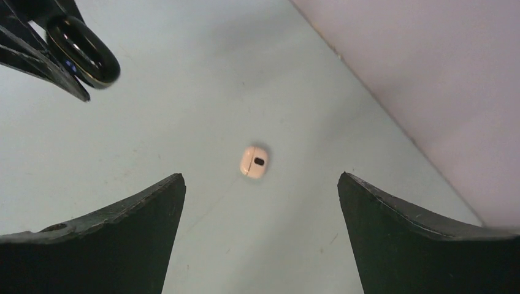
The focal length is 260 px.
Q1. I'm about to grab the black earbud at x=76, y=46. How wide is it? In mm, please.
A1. Roughly 32 mm.

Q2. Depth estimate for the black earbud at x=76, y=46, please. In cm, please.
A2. Roughly 18.1 cm.

